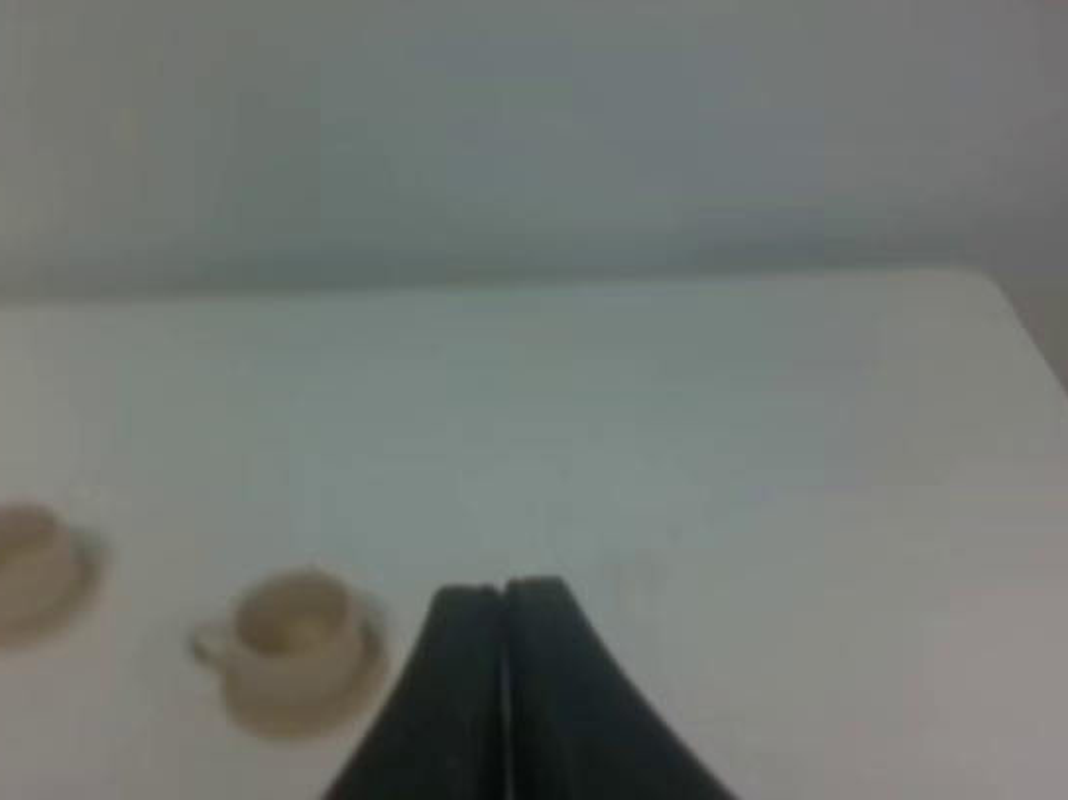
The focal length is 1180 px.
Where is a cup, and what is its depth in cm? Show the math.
Position in the image: (292, 637)
Edges: (239, 683), (355, 595)
Apparent size = √((355 − 239)² + (683 − 595)²) = 146 px
Actual size ≈ 5.5 cm
Depth = focal length × actual size / apparent size = 1180 × 5.5 / 146 = 44.5 cm
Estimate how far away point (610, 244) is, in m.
0.771
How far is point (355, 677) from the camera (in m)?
0.482
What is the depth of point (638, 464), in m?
0.583
